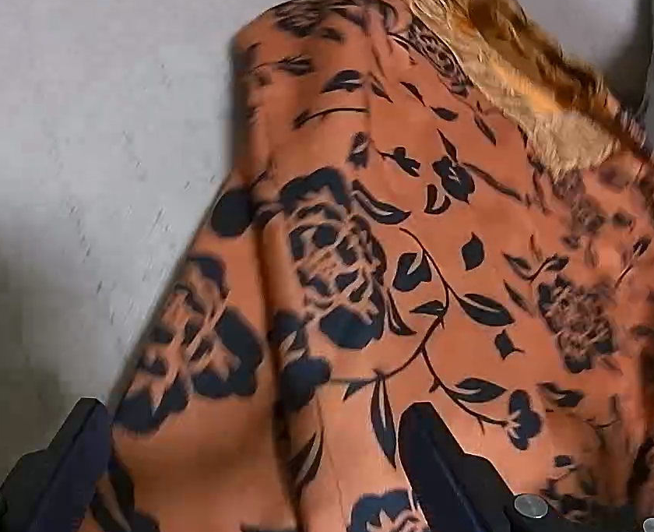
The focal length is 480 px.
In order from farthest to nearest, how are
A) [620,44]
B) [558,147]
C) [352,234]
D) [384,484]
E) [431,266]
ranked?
[620,44]
[558,147]
[431,266]
[352,234]
[384,484]

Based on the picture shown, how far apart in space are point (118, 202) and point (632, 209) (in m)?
0.430

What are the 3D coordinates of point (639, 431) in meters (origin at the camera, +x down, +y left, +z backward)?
(0.102, -0.211, -0.255)

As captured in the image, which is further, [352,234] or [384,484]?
[352,234]

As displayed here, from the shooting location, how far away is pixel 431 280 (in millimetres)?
228

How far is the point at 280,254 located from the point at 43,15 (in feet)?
0.716

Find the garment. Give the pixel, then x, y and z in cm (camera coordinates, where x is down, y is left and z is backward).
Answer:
(415, 281), at (0.7, -4.1, -22.1)

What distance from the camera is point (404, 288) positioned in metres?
0.214

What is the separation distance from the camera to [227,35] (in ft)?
0.918

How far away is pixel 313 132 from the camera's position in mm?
210

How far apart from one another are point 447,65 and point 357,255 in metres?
0.243

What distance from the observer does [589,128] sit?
1.457 feet

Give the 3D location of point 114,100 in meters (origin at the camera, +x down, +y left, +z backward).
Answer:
(-0.086, 0.105, -0.217)

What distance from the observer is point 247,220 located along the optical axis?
0.188 metres

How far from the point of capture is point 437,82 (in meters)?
0.329

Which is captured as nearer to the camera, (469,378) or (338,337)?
(338,337)

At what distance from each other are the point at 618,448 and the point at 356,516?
0.642 feet

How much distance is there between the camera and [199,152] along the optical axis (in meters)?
0.223
